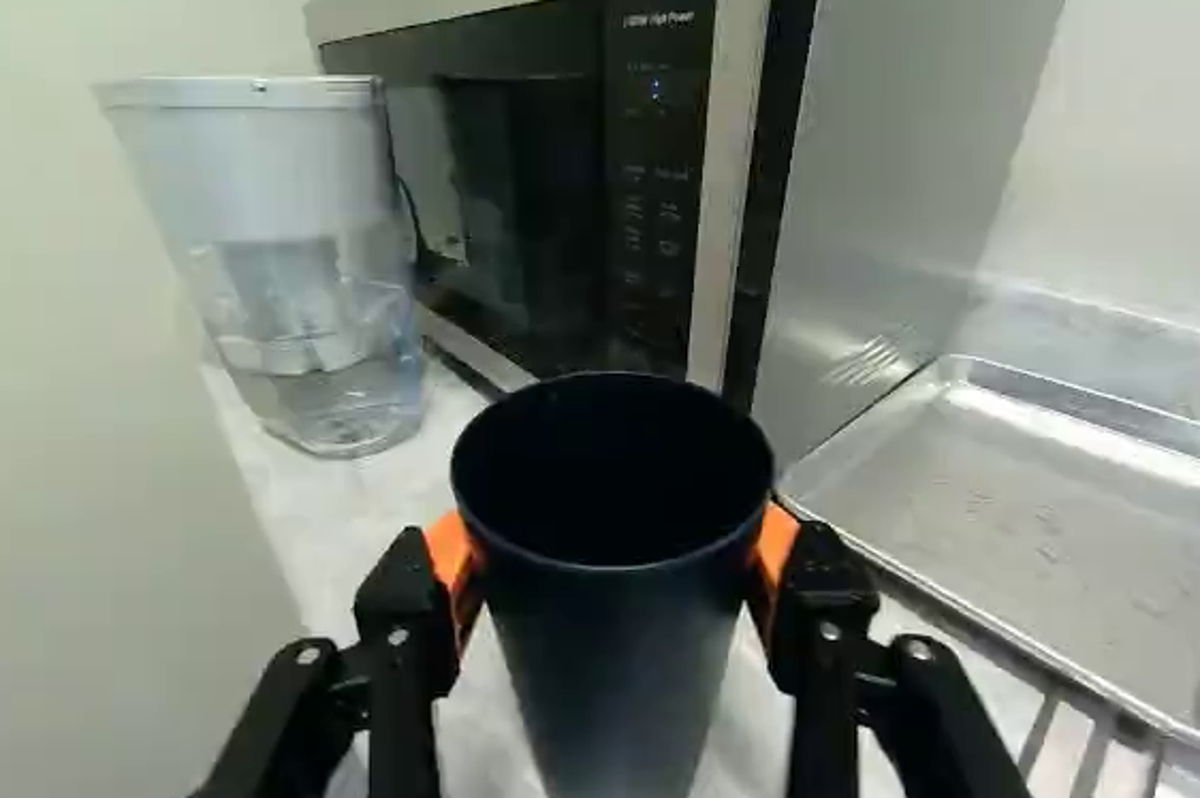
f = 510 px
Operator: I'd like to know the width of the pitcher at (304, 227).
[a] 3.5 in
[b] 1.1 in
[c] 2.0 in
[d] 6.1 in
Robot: [d] 6.1 in
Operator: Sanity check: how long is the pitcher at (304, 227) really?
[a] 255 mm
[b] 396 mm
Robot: [a] 255 mm
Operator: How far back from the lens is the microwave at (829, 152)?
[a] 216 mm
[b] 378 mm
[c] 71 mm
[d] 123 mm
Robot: [a] 216 mm
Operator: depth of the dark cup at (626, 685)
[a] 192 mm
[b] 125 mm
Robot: [b] 125 mm
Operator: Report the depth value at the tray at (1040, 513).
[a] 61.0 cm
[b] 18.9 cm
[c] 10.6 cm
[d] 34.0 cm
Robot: [d] 34.0 cm
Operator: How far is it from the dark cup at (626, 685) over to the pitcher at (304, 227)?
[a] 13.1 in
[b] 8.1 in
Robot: [a] 13.1 in
